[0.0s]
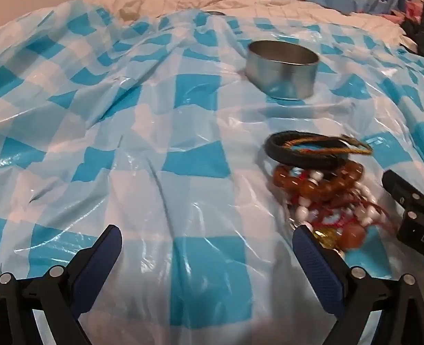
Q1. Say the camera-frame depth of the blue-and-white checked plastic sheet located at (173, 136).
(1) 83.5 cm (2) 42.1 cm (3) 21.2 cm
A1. (3) 21.2 cm

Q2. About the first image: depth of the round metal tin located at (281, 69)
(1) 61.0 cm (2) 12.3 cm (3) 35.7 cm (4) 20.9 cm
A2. (4) 20.9 cm

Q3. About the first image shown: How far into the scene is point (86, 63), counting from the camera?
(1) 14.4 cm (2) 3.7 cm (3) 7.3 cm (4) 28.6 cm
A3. (4) 28.6 cm

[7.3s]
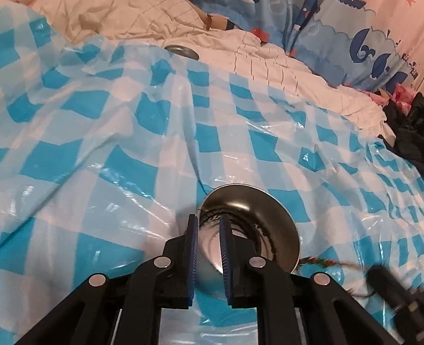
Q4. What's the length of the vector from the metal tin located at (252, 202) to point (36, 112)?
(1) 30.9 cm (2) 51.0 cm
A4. (1) 30.9 cm

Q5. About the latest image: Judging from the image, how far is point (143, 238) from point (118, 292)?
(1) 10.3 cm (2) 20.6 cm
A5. (1) 10.3 cm

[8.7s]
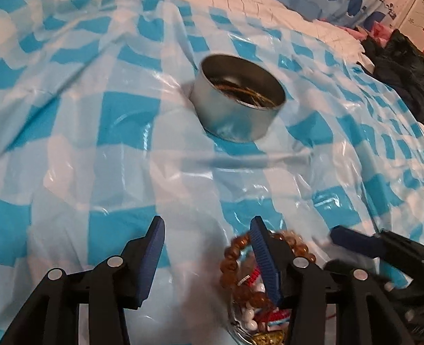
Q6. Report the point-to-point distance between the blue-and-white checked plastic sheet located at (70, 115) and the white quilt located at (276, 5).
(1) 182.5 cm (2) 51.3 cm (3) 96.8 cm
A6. (3) 96.8 cm

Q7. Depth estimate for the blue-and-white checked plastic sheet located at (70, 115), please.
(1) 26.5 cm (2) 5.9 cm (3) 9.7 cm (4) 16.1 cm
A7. (4) 16.1 cm

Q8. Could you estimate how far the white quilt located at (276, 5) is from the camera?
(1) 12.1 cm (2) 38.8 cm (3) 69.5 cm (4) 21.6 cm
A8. (3) 69.5 cm

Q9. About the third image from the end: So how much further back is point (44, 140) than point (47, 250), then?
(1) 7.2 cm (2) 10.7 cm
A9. (1) 7.2 cm

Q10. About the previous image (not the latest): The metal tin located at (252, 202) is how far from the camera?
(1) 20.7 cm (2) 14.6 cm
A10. (1) 20.7 cm

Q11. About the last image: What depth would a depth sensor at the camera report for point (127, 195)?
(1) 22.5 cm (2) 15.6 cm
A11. (2) 15.6 cm

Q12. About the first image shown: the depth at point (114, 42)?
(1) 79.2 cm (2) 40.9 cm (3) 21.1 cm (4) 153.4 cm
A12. (2) 40.9 cm

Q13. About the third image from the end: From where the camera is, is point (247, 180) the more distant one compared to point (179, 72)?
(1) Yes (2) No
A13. (2) No

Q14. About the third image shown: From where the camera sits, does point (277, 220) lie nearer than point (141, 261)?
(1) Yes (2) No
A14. (2) No

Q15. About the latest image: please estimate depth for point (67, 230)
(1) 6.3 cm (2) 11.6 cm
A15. (2) 11.6 cm

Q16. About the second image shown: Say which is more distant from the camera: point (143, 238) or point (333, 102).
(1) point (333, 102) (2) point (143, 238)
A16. (1) point (333, 102)

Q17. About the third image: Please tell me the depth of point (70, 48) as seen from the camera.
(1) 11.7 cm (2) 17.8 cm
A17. (2) 17.8 cm

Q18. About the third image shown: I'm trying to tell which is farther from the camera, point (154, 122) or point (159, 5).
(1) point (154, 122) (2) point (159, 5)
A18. (2) point (159, 5)

